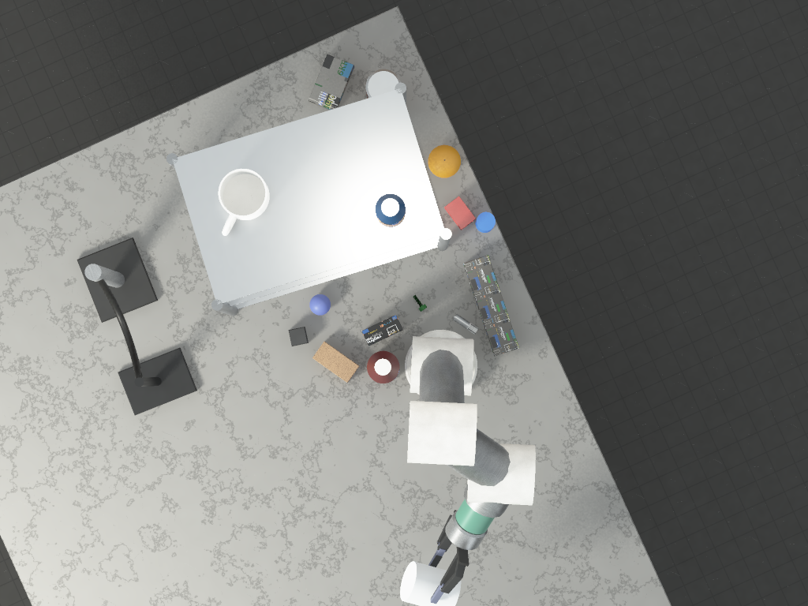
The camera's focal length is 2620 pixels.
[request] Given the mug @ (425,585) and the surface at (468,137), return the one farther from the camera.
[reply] The surface at (468,137)
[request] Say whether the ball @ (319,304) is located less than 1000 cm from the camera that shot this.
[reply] Yes
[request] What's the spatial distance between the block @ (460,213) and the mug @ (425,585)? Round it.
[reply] 72 cm
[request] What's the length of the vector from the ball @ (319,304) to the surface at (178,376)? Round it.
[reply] 30 cm
